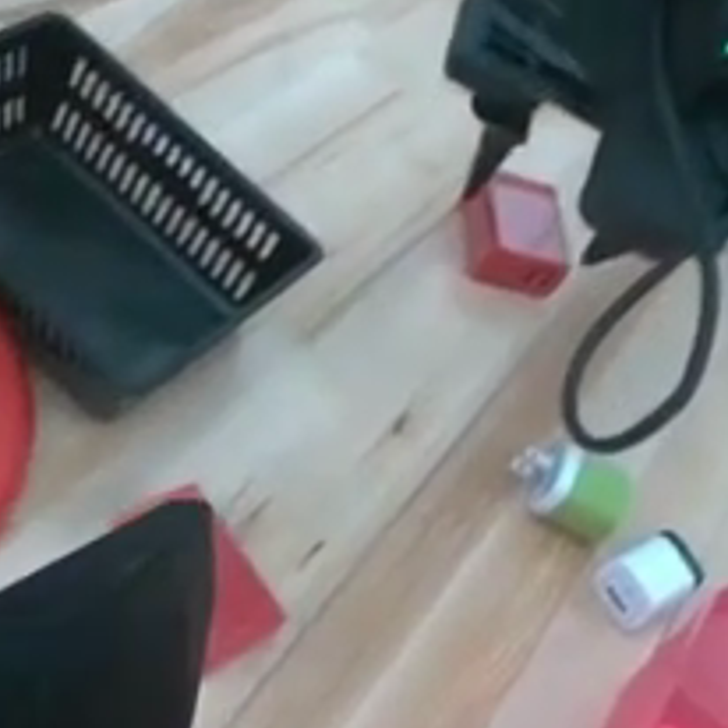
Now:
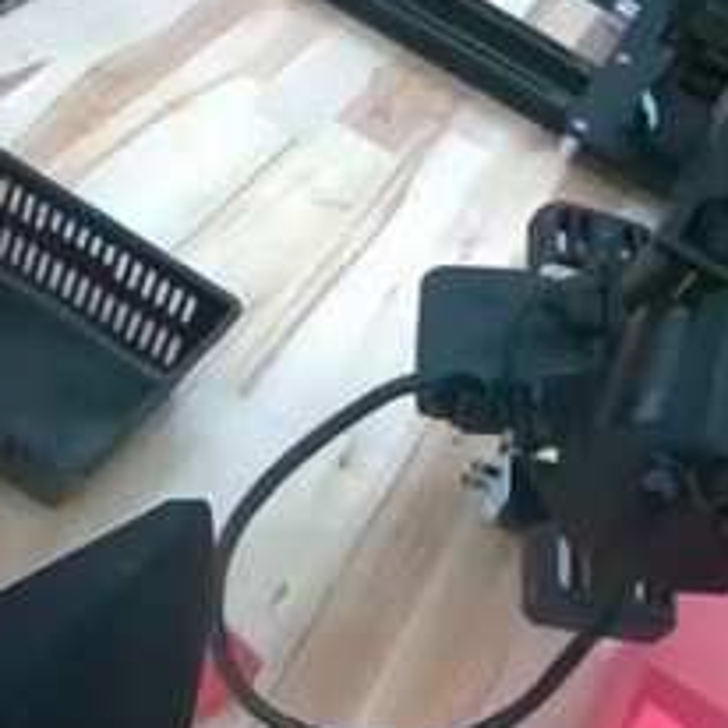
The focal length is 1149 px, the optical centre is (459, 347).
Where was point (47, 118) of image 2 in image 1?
[155, 29]
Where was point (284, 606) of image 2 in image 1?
[316, 562]
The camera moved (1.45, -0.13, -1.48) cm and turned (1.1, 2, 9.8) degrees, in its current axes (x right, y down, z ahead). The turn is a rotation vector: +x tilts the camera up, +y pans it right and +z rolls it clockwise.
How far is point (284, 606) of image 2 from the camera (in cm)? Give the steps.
Match in image 1: (316, 562)
Lens distortion: small
Corrected for the turn = (316, 562) rotated by (-1.1, -2, -9.8) degrees = (316, 611)
Parallax in x = 316 − 284 = 32 px
Pixels from centre = 316 − 459 = -143 px
Depth = (focal length × move right − pixels from centre × move ahead) ÷ parallax = (1149 × 1.45 − (-143) × (-1.48)) ÷ 32 = (1666.05 − 211.64) ÷ 32 = 1454.41 ÷ 32 = 45.5 cm
